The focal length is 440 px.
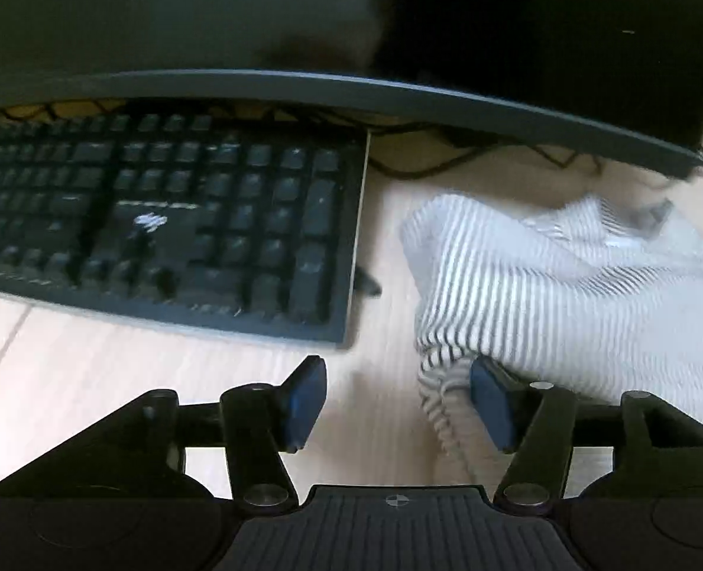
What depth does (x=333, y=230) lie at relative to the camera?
0.231m

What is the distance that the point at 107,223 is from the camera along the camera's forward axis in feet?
0.747

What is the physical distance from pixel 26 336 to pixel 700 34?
0.413 meters

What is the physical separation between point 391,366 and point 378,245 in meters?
0.091

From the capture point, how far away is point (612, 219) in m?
0.254

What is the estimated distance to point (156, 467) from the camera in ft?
0.222

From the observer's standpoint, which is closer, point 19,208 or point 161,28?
point 161,28

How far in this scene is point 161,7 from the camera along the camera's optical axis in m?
0.193

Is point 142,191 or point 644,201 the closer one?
point 142,191

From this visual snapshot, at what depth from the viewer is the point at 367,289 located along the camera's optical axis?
0.226m

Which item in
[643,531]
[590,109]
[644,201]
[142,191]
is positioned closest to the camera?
[643,531]

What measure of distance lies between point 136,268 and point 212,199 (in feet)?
0.189

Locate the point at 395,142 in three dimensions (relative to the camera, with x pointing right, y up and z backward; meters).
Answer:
(0.034, 0.114, -0.343)

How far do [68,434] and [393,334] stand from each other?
176 mm

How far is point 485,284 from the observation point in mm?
186

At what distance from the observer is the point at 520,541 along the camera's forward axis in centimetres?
5.0

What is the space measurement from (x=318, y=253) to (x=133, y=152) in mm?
141

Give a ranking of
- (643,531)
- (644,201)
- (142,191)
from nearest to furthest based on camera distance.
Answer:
(643,531) < (142,191) < (644,201)

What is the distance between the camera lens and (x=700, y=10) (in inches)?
5.35

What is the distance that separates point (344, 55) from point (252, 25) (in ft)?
0.169

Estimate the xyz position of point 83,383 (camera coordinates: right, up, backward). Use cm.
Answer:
(-14.5, -5.4, -20.5)

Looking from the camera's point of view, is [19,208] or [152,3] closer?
[152,3]

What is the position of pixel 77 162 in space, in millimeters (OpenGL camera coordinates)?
(-184, 78, -248)
